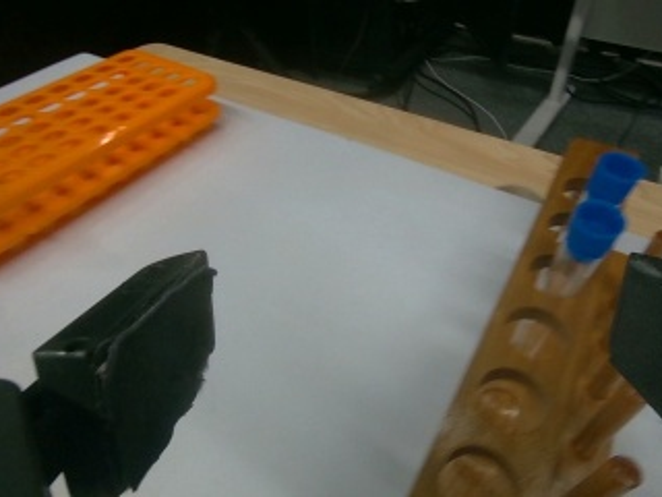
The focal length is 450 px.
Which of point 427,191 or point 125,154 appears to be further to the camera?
point 125,154

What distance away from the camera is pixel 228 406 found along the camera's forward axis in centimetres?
24.2

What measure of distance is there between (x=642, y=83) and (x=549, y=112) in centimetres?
47.7

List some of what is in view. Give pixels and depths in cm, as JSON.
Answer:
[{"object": "wooden rack", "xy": [538, 382], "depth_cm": 14.5}]

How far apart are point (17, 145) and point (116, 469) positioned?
0.365 metres

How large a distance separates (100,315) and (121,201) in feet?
1.094

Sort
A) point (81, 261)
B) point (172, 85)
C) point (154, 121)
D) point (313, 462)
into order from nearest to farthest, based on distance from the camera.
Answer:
point (313, 462), point (81, 261), point (154, 121), point (172, 85)

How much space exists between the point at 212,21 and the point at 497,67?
1.107 metres

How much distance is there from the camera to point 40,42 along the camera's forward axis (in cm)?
111.5

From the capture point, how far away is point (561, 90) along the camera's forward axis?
1485mm

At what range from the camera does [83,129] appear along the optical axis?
35.9 cm

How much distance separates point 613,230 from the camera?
13.8 centimetres

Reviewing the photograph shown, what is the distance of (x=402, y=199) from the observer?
1.123ft

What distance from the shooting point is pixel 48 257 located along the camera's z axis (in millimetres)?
333

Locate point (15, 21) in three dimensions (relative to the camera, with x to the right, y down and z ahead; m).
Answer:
(-0.703, -0.508, 1.057)

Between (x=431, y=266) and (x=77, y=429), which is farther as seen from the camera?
(x=431, y=266)

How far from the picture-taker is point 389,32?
1501 millimetres

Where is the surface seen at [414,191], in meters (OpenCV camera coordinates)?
(0.066, -0.044, 0.347)
